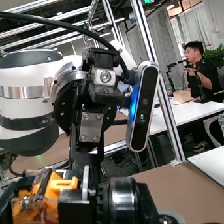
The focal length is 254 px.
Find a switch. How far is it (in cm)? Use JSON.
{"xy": [50, 212], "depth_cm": 12.6}
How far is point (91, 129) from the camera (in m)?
0.33
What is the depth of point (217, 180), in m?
1.04
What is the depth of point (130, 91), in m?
0.31
